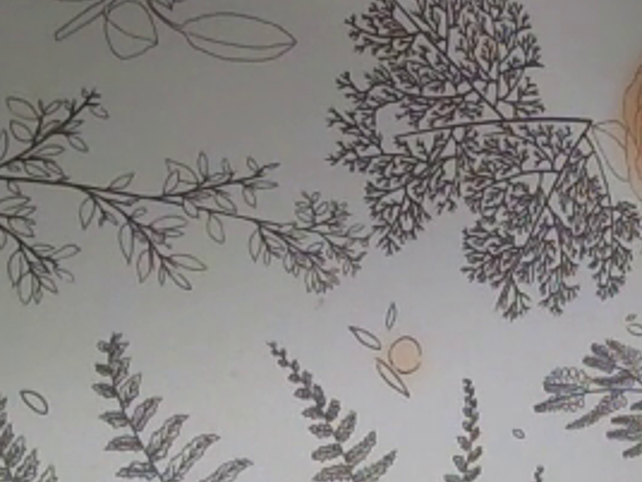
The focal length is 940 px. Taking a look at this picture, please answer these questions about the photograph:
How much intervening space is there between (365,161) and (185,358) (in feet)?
0.163

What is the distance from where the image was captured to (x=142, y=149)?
0.163 meters

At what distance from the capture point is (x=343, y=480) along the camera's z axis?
0.180 meters

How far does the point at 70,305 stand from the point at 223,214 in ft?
0.098

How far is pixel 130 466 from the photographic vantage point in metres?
0.164

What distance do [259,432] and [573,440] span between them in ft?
0.243

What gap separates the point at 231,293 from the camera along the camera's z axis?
0.170 m

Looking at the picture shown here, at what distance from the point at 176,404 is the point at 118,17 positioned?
6.6cm

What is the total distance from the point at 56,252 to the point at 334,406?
0.189ft

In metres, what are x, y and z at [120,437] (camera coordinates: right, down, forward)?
(-0.033, 0.033, 0.163)

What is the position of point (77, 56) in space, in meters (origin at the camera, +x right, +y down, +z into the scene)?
(-0.039, -0.030, 0.159)

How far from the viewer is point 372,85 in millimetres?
180

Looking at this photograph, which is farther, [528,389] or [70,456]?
[528,389]

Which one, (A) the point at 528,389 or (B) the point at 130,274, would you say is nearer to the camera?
(B) the point at 130,274

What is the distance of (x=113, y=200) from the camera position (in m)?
0.162

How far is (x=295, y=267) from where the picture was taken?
175 millimetres

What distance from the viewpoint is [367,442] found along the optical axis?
0.182 meters

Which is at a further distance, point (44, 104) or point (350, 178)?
point (350, 178)

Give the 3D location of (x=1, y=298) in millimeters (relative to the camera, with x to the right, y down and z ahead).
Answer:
(-50, 9, 155)

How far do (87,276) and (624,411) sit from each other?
0.404 ft

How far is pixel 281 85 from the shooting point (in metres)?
0.173
